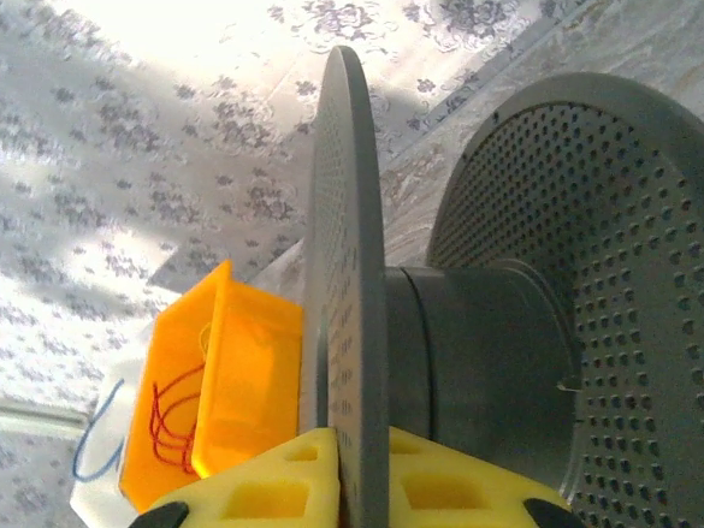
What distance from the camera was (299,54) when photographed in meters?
0.322

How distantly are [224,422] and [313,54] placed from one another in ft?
0.814

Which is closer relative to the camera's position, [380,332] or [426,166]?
[380,332]

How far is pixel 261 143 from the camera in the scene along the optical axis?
38.0cm

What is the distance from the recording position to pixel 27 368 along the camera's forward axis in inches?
26.53

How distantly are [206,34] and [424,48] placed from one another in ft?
0.476

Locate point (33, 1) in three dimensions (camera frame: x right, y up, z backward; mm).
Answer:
(-194, 159, -286)

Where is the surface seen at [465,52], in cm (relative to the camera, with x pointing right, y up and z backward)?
(7.8, 14.6, -32.6)

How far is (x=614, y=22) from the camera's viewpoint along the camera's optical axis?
0.255m

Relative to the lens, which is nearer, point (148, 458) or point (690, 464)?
point (690, 464)

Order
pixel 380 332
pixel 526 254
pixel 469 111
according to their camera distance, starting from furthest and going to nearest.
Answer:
pixel 469 111 > pixel 526 254 > pixel 380 332

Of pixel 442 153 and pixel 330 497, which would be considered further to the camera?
pixel 442 153

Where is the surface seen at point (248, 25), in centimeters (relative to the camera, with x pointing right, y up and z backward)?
(-6.7, 15.4, -30.4)

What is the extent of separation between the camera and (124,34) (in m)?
0.304

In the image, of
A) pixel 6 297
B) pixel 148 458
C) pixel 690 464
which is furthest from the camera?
pixel 6 297

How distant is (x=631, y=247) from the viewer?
11.5cm

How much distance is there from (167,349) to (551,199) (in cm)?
34.0

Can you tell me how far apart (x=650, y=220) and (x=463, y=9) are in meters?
0.246

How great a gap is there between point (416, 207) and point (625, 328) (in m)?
0.217

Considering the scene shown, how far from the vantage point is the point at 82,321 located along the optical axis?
0.579 metres

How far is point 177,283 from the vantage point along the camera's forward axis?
1.722 feet

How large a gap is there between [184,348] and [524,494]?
0.373 m

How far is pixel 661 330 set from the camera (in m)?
0.105
